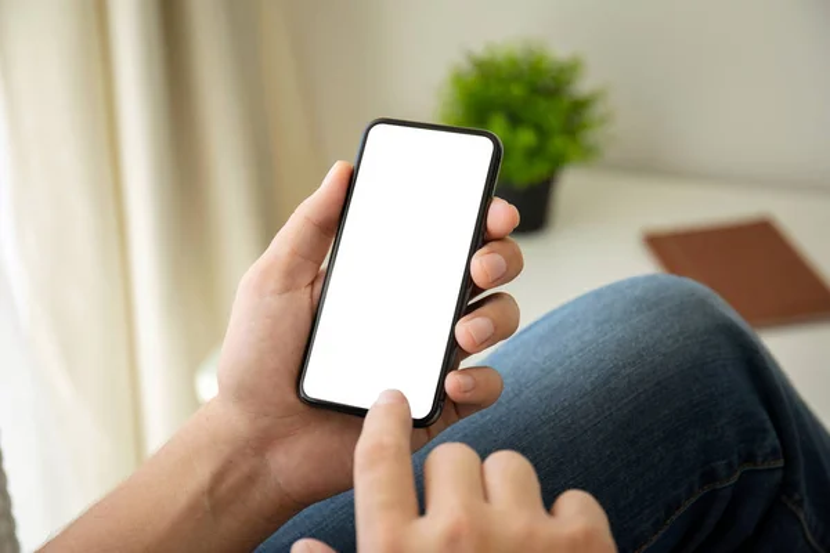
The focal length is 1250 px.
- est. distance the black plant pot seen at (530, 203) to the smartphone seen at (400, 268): 0.36 metres
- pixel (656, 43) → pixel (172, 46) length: 0.41 metres
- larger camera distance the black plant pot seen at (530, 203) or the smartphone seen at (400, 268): The black plant pot
